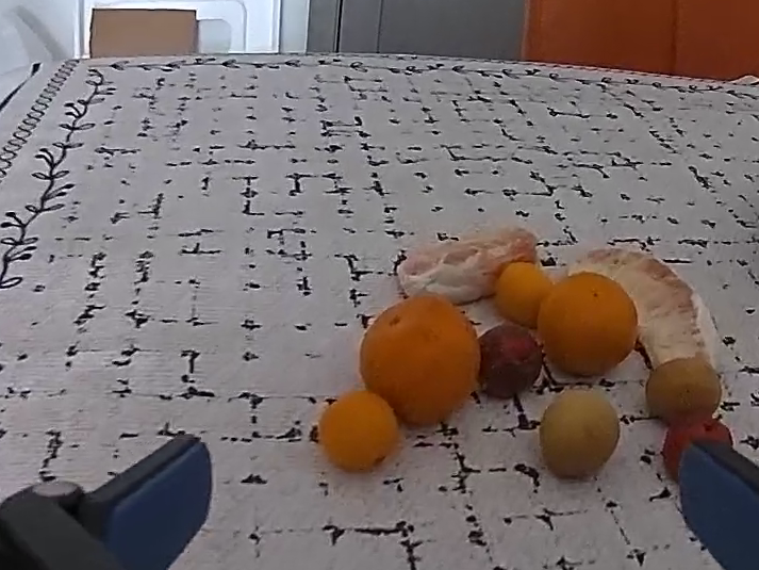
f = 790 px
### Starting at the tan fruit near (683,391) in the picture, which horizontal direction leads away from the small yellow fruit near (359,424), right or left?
right

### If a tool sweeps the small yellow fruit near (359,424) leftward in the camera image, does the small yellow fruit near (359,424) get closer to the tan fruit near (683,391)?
no

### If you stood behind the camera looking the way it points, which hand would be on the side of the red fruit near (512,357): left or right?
right

